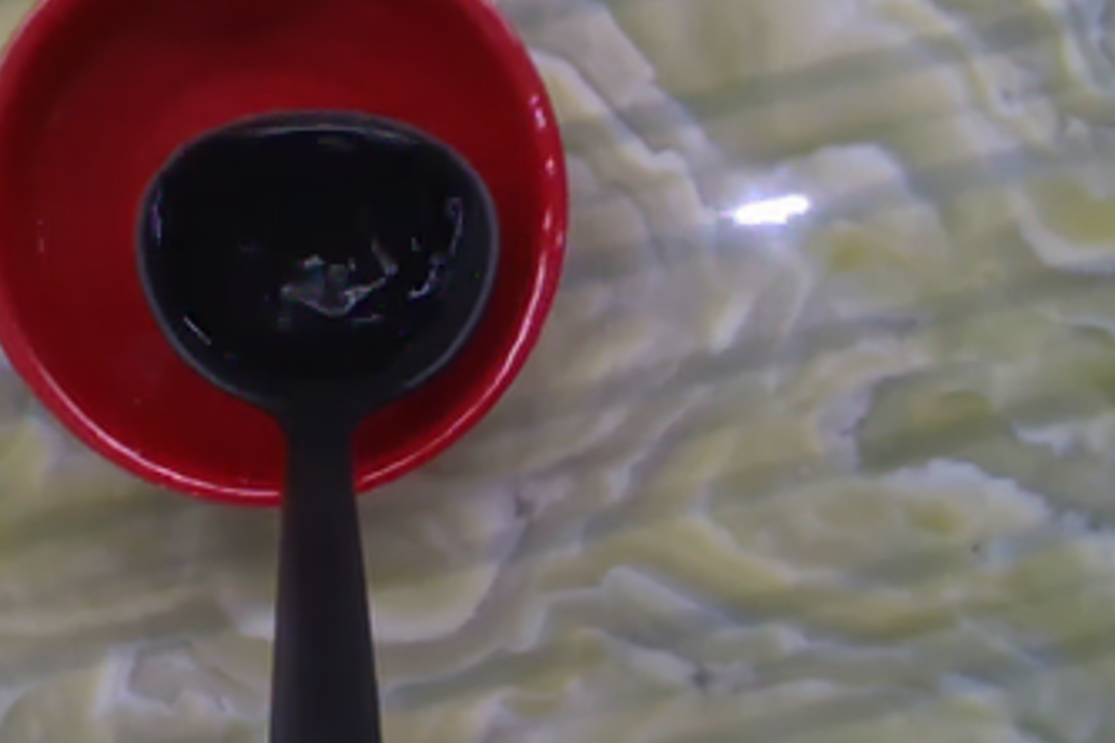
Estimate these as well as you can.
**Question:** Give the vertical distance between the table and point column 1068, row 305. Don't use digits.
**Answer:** zero centimetres

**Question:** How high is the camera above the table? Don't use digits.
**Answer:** forty-seven centimetres

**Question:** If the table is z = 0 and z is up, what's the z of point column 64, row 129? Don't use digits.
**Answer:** three centimetres

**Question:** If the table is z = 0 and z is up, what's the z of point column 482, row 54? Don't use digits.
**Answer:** five centimetres

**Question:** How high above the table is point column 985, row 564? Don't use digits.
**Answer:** zero centimetres

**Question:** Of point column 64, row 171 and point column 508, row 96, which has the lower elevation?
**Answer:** point column 64, row 171

